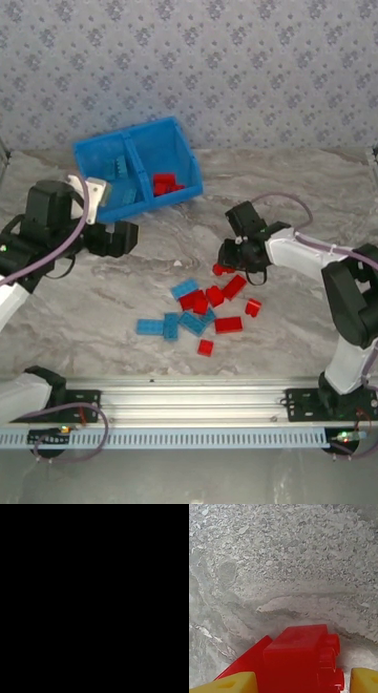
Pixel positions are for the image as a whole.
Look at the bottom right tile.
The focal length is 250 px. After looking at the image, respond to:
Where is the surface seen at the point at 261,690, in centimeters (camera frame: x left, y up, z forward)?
(0.8, -3.5, 9.7)

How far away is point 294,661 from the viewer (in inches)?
3.47

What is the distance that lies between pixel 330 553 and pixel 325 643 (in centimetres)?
3.9

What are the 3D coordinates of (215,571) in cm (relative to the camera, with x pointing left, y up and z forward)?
(3.5, 1.4, 12.9)

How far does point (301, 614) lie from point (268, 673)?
3.5cm

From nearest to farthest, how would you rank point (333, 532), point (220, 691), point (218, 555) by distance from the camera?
point (220, 691) < point (333, 532) < point (218, 555)

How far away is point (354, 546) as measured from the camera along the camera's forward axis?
0.344ft

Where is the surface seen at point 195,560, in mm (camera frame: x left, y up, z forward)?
(46, 20, 132)

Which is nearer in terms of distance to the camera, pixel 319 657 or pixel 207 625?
pixel 319 657

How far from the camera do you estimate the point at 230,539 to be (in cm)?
12.3

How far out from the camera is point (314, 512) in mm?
108

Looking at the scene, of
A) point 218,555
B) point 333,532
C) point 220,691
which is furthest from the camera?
point 218,555

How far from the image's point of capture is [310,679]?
3.45 inches

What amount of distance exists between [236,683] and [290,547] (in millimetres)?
63

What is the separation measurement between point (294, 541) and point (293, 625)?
40 mm

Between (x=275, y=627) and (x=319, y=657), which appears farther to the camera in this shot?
(x=275, y=627)

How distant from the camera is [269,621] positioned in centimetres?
12.4

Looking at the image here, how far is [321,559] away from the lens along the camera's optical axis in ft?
0.363

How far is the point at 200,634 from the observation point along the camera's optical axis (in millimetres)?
139

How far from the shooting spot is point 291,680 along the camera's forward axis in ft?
0.295

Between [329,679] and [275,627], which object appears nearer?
[329,679]

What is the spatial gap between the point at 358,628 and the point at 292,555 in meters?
0.045

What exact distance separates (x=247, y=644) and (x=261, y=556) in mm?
46
